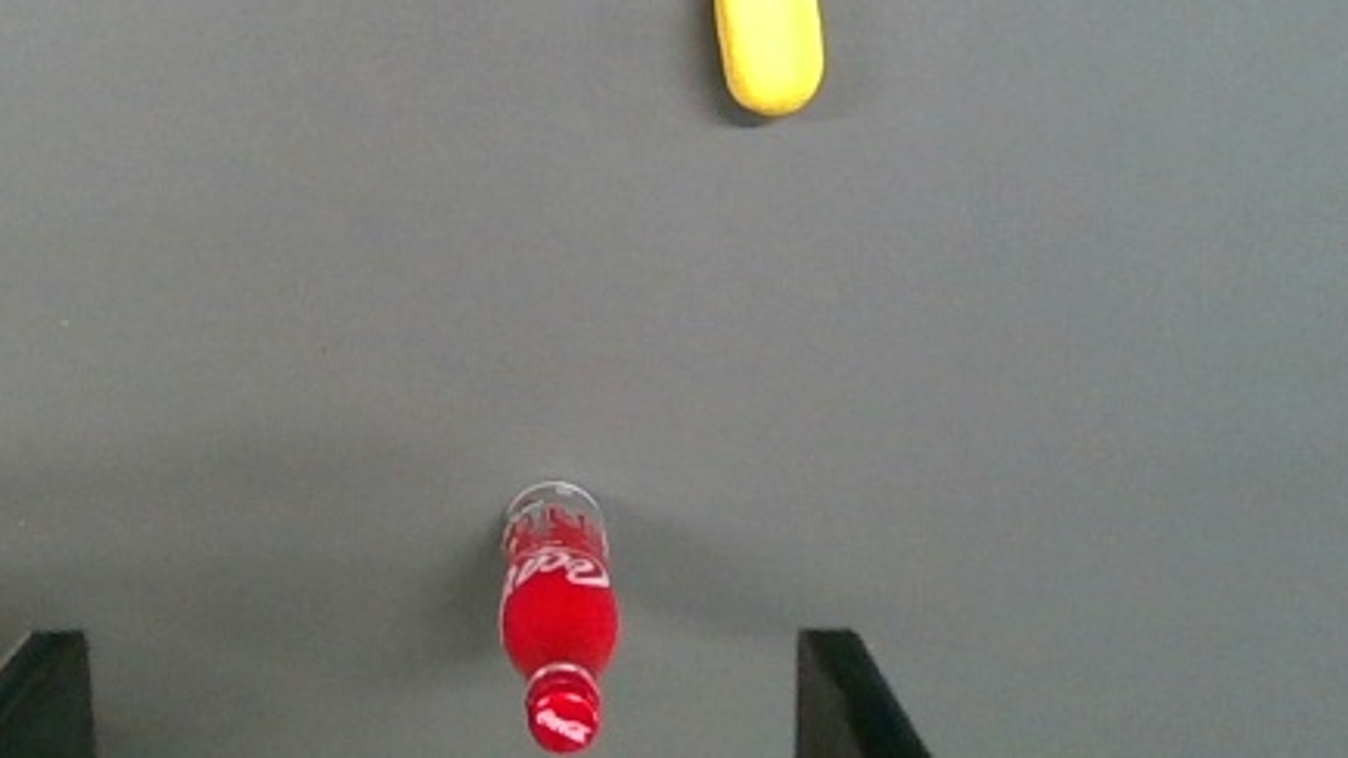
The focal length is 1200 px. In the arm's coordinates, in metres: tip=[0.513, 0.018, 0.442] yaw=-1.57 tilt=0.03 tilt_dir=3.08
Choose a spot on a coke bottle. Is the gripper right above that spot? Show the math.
Coke bottle: at (557, 601)
Going straight down, the gripper lands at: (491, 210)
Gap right in the image: about 0.028 m
Gap up in the image: about -0.154 m
Image right, in the arm's axes = (cos(yaw), sin(yaw)) = (cos(-1.57), sin(-1.57)) = (0.001, -1.000)
Image up, in the arm's axes = (-sin(yaw), cos(yaw)) = (1.000, 0.001)
Move = gap right * image right + gap up * image up = 0.028 * (0.001, -1.000) + (-0.154) * (1.000, 0.001) = (-0.154, -0.028) m
Goal = tip + move = (0.513, 0.018) + (-0.154, -0.028) = (0.359, -0.010) m
Length of the move = sqrt((-0.154)^2 + (-0.028)^2) = 0.157 m
Lined up (within 0.02 m)? 0.157 >= 0.02, so no
